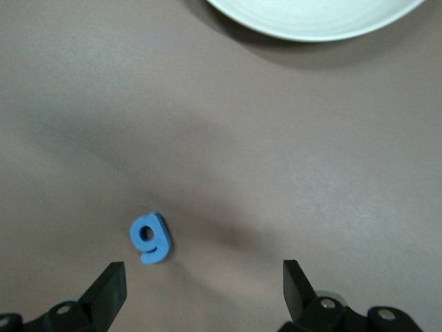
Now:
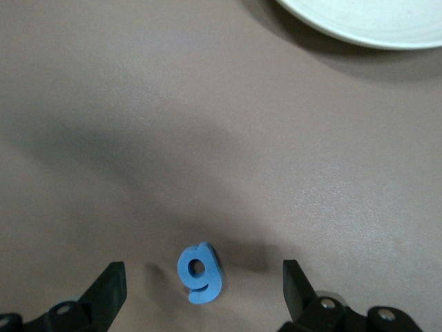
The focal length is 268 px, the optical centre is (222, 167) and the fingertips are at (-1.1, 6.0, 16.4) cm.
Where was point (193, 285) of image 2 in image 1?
[144, 248]
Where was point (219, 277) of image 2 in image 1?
[166, 240]
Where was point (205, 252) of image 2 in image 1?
[154, 220]
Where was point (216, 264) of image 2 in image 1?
[163, 230]
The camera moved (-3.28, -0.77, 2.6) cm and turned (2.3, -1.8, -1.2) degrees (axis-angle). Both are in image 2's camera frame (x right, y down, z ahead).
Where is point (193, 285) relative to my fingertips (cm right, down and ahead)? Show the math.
In image 1: (144, 248)
Lens distortion: small
With the camera's turn undone = (144, 248) rotated by (-2.3, 1.8, 1.2) degrees = (150, 258)
Parallax in x = 150 - 193 = -43 px
Pixels from centre = 150 - 222 = -72 px
Depth = (focal length * move right - pixels from centre * move ahead) / parallax = (268 * (-3.28) - (-72) * 2.6) / (-43) = (-879.04 - (-187.2)) / (-43) = -691.84 / (-43) = 16.1 cm
Right of the camera = (x - centre x) * depth / focal length = (193 - 222) * 16.1 / 268 = -1.7 cm
Down from the camera = (y - centre y) * depth / focal length = (285 - 167) * 16.1 / 268 = 7.1 cm
Offset = (right, down, depth) - fingertips = (-1.7, 7.1, 16.1) - (-1.1, 6.0, 16.4) = (-0.6, 1.1, -0.3) cm
Between the fingers? maybe
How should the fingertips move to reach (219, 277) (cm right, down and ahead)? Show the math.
In image 1: (166, 240)
Lens distortion: small
With the camera's turn undone = (166, 240) rotated by (-2.3, 1.8, 1.2) degrees = (172, 250)
Parallax in x = 172 - 219 = -47 px
Pixels from centre = 172 - 222 = -50 px
Depth = (focal length * move right - pixels from centre * move ahead) / parallax = (268 * (-3.28) - (-50) * 2.6) / (-47) = (-879.04 - (-130)) / (-47) = -749.04 / (-47) = 15.9 cm
Right of the camera = (x - centre x) * depth / focal length = (219 - 222) * 15.9 / 268 = -0.2 cm
Down from the camera = (y - centre y) * depth / focal length = (277 - 167) * 15.9 / 268 = 6.5 cm
Offset = (right, down, depth) - fingertips = (-0.2, 6.5, 15.9) - (-1.1, 6.0, 16.4) = (0.9, 0.5, -0.5) cm
Between the fingers? yes
